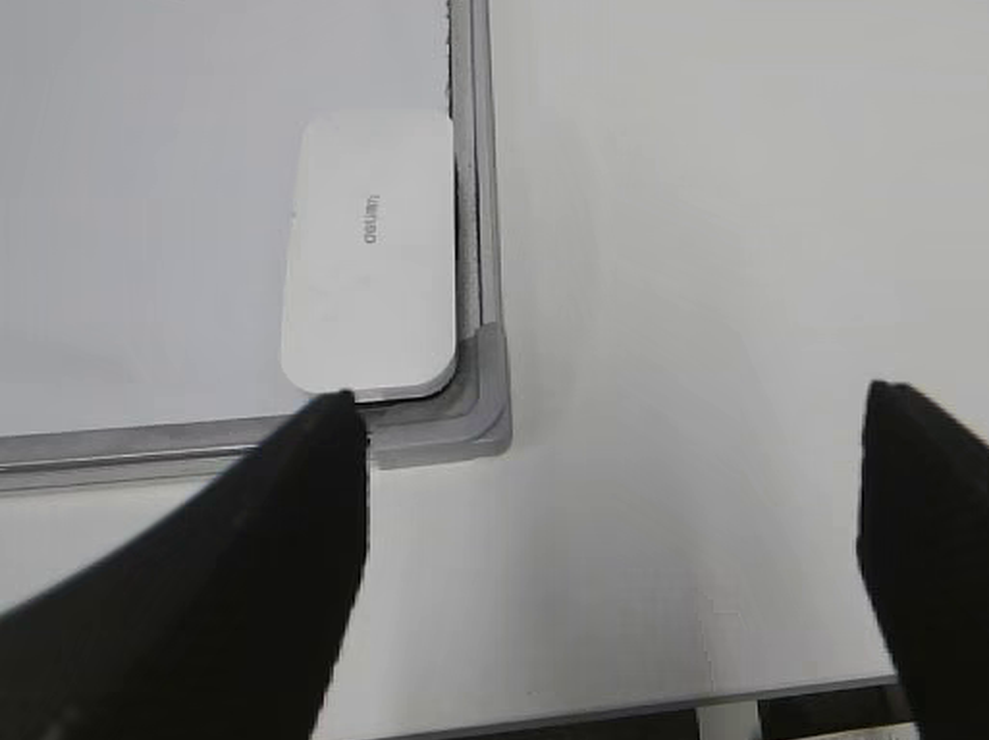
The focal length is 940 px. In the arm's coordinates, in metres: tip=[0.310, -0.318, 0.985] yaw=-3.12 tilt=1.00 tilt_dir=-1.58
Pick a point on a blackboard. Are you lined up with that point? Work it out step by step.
Blackboard: at (157, 176)
Going straight down, the gripper lands at: (573, 697)
Error right in the picture: about -0.176 m
Error up in the picture: about 0.204 m
Picture right, in the arm's axes = (cos(yaw), sin(yaw)) = (cos(-3.12), sin(-3.12)) = (-1.000, -0.022)
Picture up, in the arm's axes = (-sin(yaw), cos(yaw)) = (0.022, -1.000)
Move = error right * picture right + error up * picture up = -0.176 * (-1.000, -0.022) + 0.204 * (0.022, -1.000) = (0.180, -0.200) m
Target = tip + move = (0.310, -0.318) + (0.180, -0.200) = (0.490, -0.518) m
Distance to move = sqrt(0.180^2 + (-0.200)^2) = 0.269 m
Lined up (within 0.02 m)? 0.269 >= 0.02, so no
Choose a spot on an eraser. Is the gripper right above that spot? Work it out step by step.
Eraser: at (369, 257)
Going straight down, the gripper lands at: (573, 697)
Error right in the picture: about -0.078 m
Error up in the picture: about 0.147 m
Picture right, in the arm's axes = (cos(yaw), sin(yaw)) = (cos(-3.12), sin(-3.12)) = (-1.000, -0.022)
Picture up, in the arm's axes = (-sin(yaw), cos(yaw)) = (0.022, -1.000)
Move = error right * picture right + error up * picture up = -0.078 * (-1.000, -0.022) + 0.147 * (0.022, -1.000) = (0.081, -0.145) m
Target = tip + move = (0.310, -0.318) + (0.081, -0.145) = (0.391, -0.463) m
Distance to move = sqrt(0.081^2 + (-0.145)^2) = 0.166 m
Lined up (within 0.02 m)? 0.166 >= 0.02, so no
